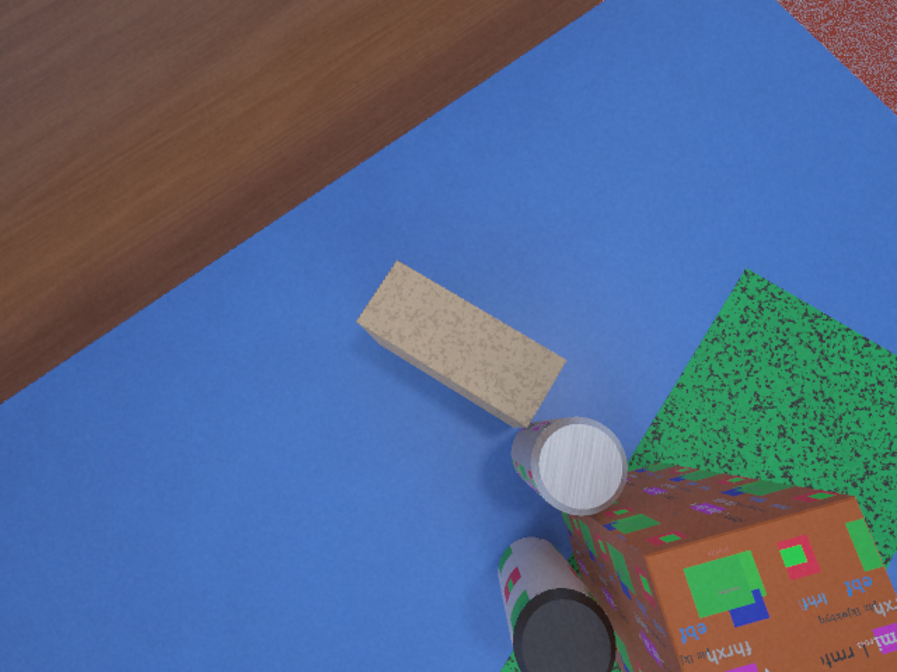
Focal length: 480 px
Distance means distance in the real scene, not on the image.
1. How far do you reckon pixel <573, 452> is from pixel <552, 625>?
87 mm
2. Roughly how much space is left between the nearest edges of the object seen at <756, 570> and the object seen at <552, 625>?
9 mm
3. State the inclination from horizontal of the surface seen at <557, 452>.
0 deg
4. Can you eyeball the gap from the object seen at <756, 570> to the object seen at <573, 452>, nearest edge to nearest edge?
4 mm
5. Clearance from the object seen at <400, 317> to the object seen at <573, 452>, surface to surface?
5 mm
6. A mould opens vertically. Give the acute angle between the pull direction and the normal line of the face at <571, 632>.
0 deg
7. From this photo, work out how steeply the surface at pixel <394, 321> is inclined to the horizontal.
0 deg
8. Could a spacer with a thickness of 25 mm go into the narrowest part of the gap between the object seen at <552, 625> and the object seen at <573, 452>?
yes
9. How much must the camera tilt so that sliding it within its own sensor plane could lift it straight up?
79 deg
